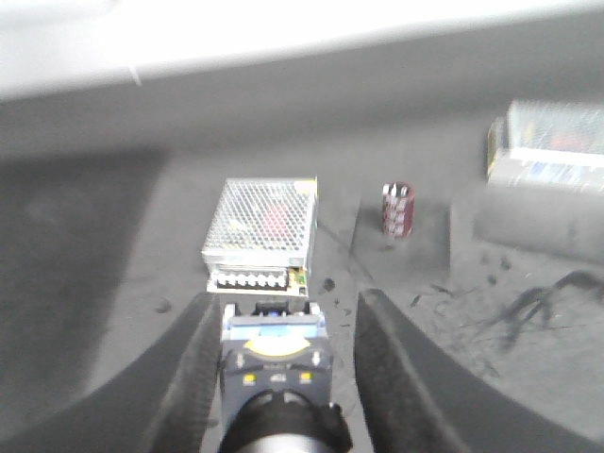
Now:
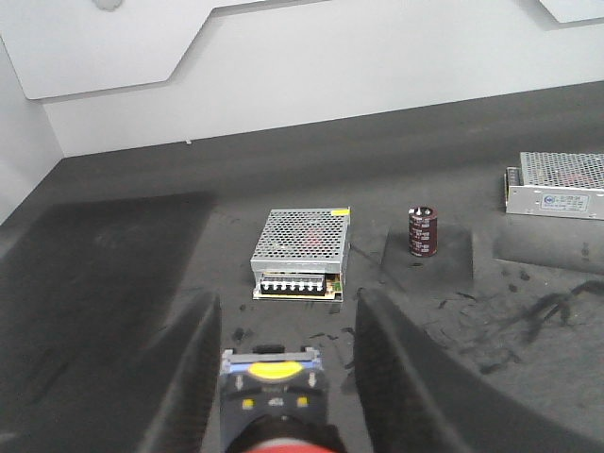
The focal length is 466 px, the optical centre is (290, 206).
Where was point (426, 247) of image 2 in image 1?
[400, 229]
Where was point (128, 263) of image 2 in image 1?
[67, 244]
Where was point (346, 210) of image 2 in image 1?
[312, 183]
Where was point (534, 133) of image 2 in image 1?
[523, 75]
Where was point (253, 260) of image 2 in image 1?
[207, 251]
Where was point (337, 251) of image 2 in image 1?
[301, 240]
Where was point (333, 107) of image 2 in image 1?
[302, 38]
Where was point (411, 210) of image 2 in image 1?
[386, 189]
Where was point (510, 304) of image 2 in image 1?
[488, 301]
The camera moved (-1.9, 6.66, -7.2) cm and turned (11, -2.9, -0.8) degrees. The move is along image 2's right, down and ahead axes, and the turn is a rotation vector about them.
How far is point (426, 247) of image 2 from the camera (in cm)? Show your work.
Same point in image 1: (400, 229)
Lens distortion: small
Without the rotation = (400, 229) rotated by (-11, 2.9, 0.8) degrees = (428, 323)
Shift in y = 323 − 247 = 76 px
Pixels from centre = 323 − 206 = 117 px
Depth = (focal length × move down − pixels from centre × move ahead) / shift = (466 × 6.66 − 117 × (-7.2)) / 76 = (3103.56 − (-842.4)) / 76 = 3945.96 / 76 = 51.9 cm
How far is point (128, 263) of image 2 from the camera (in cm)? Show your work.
Same point in image 1: (67, 244)
Lens distortion: small
Without the rotation = (67, 244) rotated by (-11, 2.9, 0.8) degrees = (87, 332)
Shift in y = 332 − 263 = 69 px
Pixels from centre = 332 − 206 = 126 px
Depth = (focal length × move down − pixels from centre × move ahead) / shift = (466 × 6.66 − 126 × (-7.2)) / 69 = (3103.56 − (-907.2)) / 69 = 4010.76 / 69 = 58.1 cm
